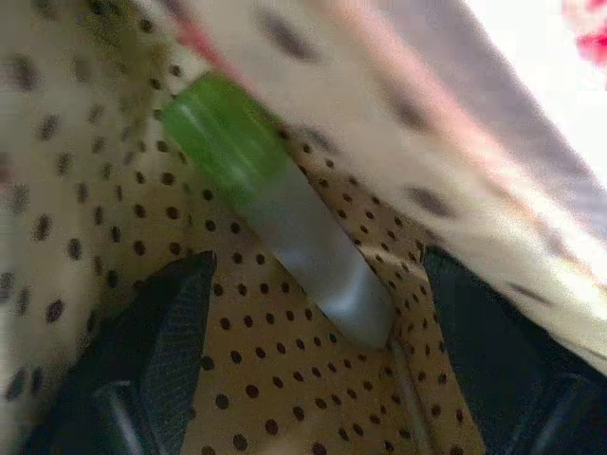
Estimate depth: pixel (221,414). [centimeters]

9.5 centimeters

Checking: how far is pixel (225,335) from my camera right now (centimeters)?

10.7 centimeters

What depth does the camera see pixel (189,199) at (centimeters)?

10.9 centimeters

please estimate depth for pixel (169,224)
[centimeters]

10.1 centimeters

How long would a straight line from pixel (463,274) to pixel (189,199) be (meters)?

0.076 meters

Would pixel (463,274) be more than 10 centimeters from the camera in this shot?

Nope

